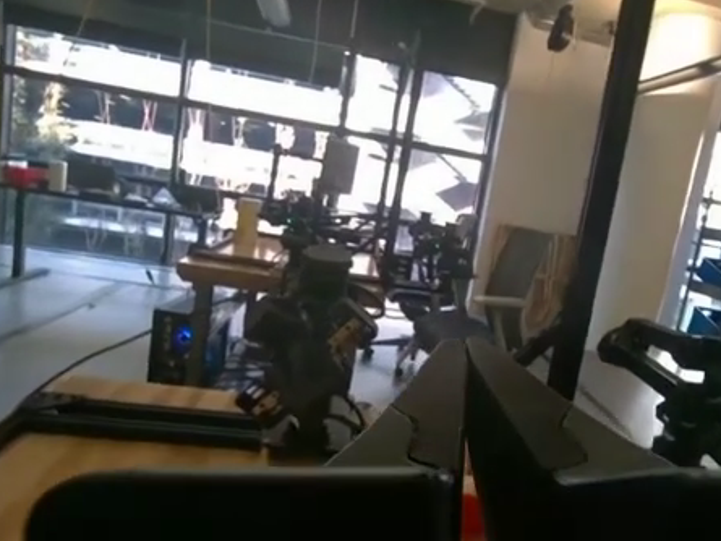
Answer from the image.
What's the 3D distance pixel (x=10, y=485) to pixel (x=642, y=418)?
Approximately 3.64 m

How far is pixel (x=678, y=464) from pixel (x=402, y=407)?
Approximately 0.94 m

Depth ordering question: pixel (x=678, y=464) in front of pixel (x=195, y=93) relative to the camera?
Yes

Tell me the distance from the camera to pixel (x=136, y=117).
Approximately 4.34 m

From where this photo was taken, how far away is pixel (x=402, y=407)?
Approximately 0.07 m

How far away from the viewer does pixel (x=300, y=125) sit?
Approximately 4.32 m

